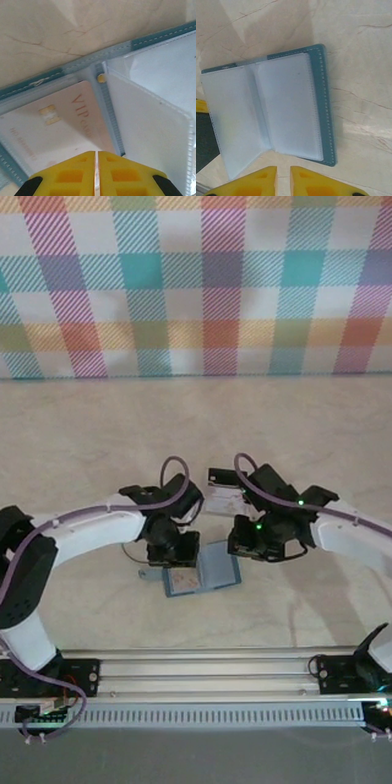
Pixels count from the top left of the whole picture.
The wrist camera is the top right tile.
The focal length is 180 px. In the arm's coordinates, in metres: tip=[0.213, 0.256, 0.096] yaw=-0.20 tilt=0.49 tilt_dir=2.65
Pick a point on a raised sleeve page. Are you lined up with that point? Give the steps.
Raised sleeve page: at (229, 121)
Spot straight below the gripper: (318, 128)
Gap right in the picture ≈ -0.065 m
Gap up in the picture ≈ 0.008 m
Picture right, in the arm's axes = (cos(yaw), sin(yaw)) = (cos(-0.20), sin(-0.20)) = (0.980, -0.199)
Picture up, in the arm's axes = (-sin(yaw), cos(yaw)) = (0.199, 0.980)
Move = gap right × picture right + gap up × picture up = -0.065 × (0.980, -0.199) + 0.008 × (0.199, 0.980) = (-0.062, 0.021) m
New position = tip + move = (0.213, 0.256) + (-0.062, 0.021) = (0.151, 0.277) m
Length of the move = √((-0.062)² + 0.021²) = 0.065 m
Lined up (within 0.02 m)? 0.065 ≥ 0.02, so no
